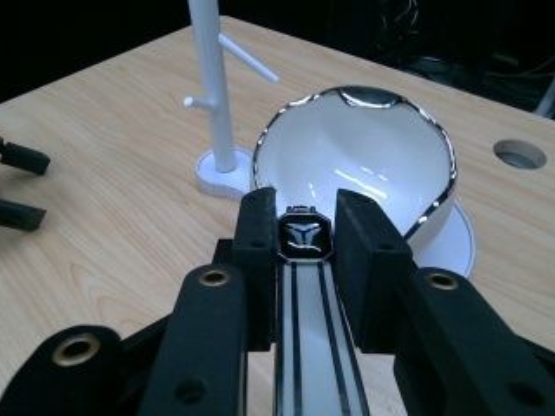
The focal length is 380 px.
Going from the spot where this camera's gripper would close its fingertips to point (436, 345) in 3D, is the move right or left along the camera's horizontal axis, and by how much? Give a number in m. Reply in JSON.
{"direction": "right", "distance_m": 0.017}

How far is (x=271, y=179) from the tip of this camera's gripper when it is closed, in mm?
183

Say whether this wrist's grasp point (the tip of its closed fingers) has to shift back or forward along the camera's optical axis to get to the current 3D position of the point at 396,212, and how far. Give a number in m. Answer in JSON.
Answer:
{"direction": "forward", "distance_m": 0.173}

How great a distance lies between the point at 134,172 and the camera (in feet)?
1.26

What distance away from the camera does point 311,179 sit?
0.30 m

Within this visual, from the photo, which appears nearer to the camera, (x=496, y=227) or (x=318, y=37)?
(x=496, y=227)

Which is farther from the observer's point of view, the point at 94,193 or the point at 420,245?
the point at 94,193

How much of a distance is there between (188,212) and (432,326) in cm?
30.2

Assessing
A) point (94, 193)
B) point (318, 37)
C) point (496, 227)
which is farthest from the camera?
point (318, 37)

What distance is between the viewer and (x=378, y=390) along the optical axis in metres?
0.23

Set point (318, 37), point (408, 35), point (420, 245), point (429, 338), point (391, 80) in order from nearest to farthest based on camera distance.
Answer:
point (429, 338) < point (420, 245) < point (391, 80) < point (318, 37) < point (408, 35)

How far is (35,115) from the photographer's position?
469 millimetres

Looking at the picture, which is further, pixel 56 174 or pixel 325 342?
pixel 56 174

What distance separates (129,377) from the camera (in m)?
0.06

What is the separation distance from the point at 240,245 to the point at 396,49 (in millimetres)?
1898

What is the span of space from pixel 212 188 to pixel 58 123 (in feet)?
0.80

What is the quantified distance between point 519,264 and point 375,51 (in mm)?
1574

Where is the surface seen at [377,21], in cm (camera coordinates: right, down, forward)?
(41.5, -77.6, 156.3)

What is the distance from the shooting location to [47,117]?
0.47 metres

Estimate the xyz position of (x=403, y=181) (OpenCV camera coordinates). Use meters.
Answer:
(0.095, -0.020, 0.286)

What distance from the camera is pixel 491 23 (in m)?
1.45

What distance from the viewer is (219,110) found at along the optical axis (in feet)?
1.02

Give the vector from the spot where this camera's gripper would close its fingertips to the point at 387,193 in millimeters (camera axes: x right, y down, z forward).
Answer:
(77, -18, 181)

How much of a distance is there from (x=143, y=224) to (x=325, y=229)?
0.25 m

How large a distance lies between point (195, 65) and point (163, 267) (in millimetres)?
356

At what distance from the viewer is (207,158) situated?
0.37 meters

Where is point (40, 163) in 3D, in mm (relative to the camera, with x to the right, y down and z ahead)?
(-239, -45, 377)
